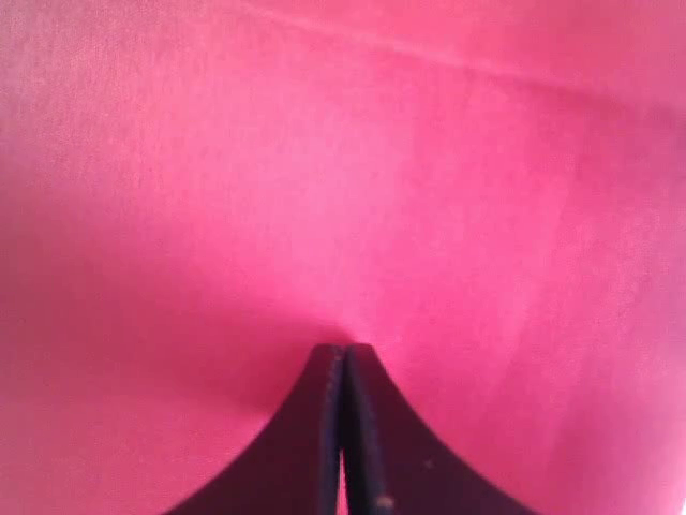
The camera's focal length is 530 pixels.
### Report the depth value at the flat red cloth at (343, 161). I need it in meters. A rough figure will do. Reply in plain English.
The flat red cloth at (343, 161) lies at roughly 0.11 meters from the camera.

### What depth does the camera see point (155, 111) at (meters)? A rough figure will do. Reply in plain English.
Point (155, 111) has a depth from the camera of 0.11 meters.

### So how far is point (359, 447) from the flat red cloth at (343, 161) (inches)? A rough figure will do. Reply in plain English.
The 3D distance between point (359, 447) and the flat red cloth at (343, 161) comes to 2 inches.

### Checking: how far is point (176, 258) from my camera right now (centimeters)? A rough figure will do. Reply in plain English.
The camera is separated from point (176, 258) by 11 centimeters.

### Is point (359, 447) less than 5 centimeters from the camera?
No

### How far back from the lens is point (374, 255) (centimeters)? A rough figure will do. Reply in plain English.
Seen from the camera, point (374, 255) lies at a depth of 11 centimeters.

